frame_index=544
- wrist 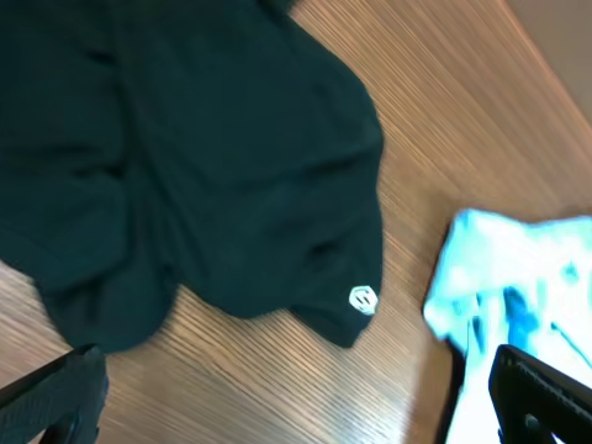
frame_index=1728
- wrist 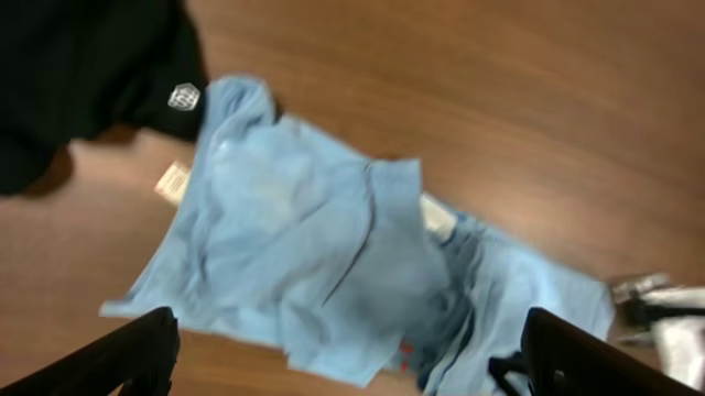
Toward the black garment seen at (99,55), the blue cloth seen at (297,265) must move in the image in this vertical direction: up.
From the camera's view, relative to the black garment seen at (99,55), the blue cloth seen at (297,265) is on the right.
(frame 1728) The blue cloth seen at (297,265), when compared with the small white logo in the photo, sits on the right.
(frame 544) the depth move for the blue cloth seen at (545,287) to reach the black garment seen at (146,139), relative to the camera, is closer
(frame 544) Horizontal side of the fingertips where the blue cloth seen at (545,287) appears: right
